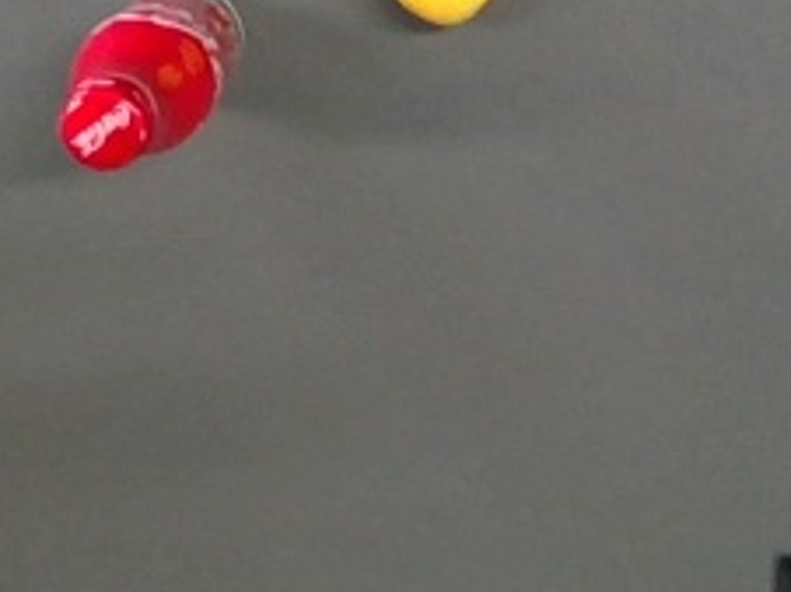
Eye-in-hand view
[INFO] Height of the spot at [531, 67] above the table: 0 mm
